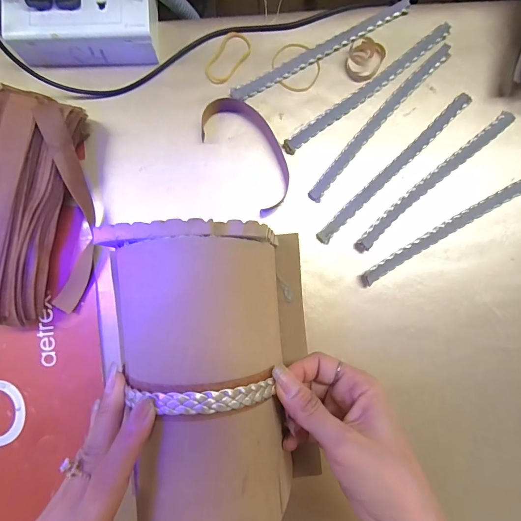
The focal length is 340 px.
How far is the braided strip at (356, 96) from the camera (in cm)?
31.6
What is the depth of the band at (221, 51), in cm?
31.9
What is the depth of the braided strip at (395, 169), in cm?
31.2
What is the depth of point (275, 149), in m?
0.302
